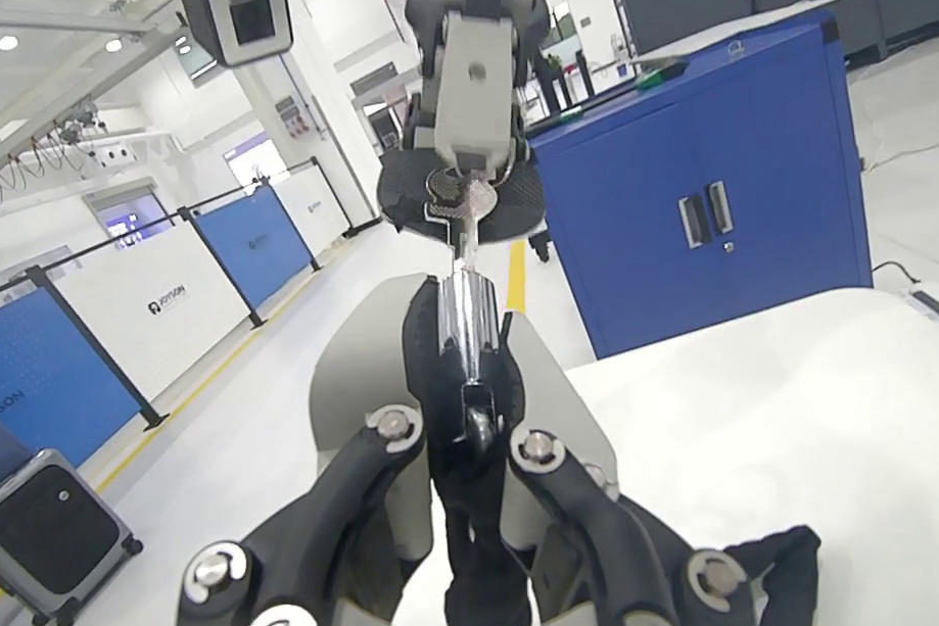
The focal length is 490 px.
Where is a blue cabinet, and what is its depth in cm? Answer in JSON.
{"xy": [710, 164], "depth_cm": 97.4}
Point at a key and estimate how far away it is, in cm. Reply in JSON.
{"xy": [463, 195], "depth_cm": 15.3}
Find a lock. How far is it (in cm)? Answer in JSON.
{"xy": [471, 319], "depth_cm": 13.1}
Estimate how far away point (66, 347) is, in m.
2.77
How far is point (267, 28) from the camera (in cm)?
19.7
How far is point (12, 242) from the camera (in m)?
4.94
